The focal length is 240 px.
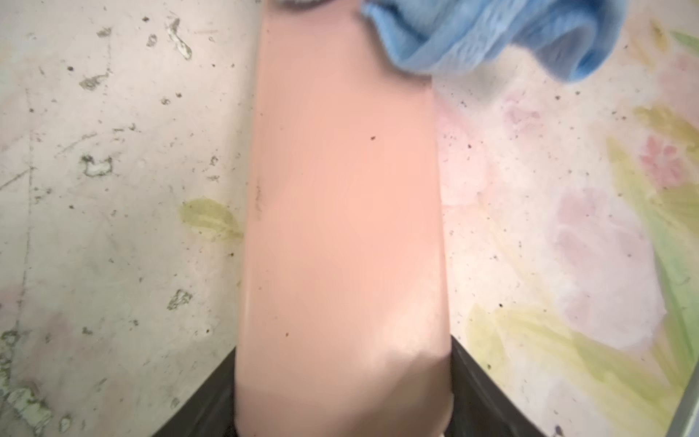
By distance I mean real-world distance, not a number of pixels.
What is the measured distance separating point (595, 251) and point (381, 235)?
0.408 ft

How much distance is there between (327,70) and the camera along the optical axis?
9.3 centimetres

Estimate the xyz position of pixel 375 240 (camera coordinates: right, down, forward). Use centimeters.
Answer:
(1.1, 0.9, 8.7)

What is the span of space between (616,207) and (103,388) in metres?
0.25

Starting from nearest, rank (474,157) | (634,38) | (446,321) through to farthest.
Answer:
(446,321) < (474,157) < (634,38)

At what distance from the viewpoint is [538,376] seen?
0.368ft

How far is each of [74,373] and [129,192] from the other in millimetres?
66

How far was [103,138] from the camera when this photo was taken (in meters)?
0.11

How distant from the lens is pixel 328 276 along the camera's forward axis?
0.08 m

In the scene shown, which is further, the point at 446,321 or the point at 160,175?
the point at 160,175

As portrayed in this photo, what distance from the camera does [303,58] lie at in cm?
9.4

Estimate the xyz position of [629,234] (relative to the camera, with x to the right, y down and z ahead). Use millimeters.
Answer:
(152, 11, 131)

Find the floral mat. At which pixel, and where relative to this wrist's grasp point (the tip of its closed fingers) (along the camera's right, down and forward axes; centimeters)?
[529,227], offset (9.4, -4.4, 2.9)

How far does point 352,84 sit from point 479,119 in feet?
0.26

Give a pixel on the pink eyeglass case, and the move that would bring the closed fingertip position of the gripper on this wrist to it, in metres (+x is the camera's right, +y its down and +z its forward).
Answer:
(340,207), offset (-0.002, -0.052, -0.008)

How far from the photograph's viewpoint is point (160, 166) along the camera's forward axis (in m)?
0.11

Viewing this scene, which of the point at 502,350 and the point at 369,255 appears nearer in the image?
the point at 369,255

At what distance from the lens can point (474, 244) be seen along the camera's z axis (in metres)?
0.12

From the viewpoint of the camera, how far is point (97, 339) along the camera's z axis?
0.09 metres

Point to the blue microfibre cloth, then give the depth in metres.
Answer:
(491, 33), 0.079 metres
